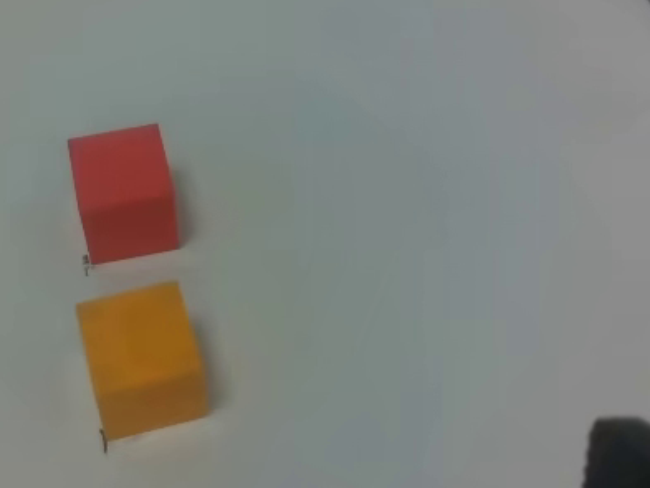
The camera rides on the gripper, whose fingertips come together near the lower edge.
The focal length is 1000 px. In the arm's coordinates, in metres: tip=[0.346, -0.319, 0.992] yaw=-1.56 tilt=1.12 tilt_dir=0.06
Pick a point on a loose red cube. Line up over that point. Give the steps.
Loose red cube: pixel (124, 192)
Going straight down, the gripper lands: below the image
Error right in the image ≈ -0.039 m
Error up in the image ≈ 0.228 m
Image right, in the arm's axes = (cos(yaw), sin(yaw)) = (cos(-1.56), sin(-1.56)) = (0.011, -1.000)
Image up, in the arm's axes = (-sin(yaw), cos(yaw)) = (1.000, 0.011)
Move = error right × image right + error up × image up = -0.039 × (0.011, -1.000) + 0.228 × (1.000, 0.011) = (0.228, 0.042) m
New position = tip + move = (0.346, -0.319) + (0.228, 0.042) = (0.574, -0.277) m
Length of the move = √(0.228² + 0.042²) = 0.232 m
Lined up before moving (within 0.02 m)? 0.232 ≥ 0.02, so no
